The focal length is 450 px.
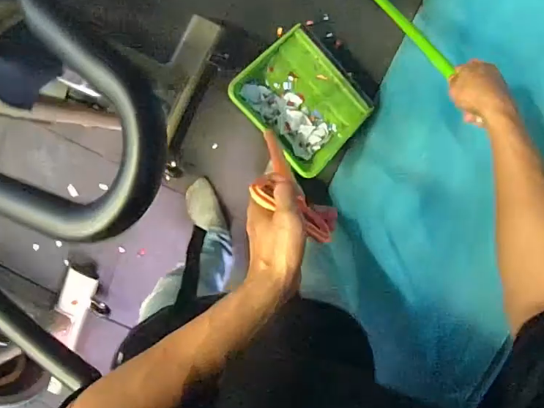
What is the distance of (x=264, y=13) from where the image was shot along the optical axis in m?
1.194

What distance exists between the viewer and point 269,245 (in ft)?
1.326

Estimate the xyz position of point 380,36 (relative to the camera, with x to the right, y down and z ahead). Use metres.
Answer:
(0.326, -0.508, 1.276)

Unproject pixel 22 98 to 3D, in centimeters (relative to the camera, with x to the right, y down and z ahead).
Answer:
(-41.8, -17.1, 65.5)

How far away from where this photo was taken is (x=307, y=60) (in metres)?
1.167

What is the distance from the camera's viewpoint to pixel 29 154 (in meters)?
1.273

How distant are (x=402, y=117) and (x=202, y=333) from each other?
2.619ft

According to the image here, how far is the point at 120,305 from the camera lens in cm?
132.9

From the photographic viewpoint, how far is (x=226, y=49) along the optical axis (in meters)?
1.187

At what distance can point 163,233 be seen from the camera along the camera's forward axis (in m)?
1.356

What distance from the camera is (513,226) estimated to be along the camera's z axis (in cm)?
38.8

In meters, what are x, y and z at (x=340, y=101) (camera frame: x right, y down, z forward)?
(0.185, -0.277, 1.197)

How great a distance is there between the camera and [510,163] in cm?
41.1
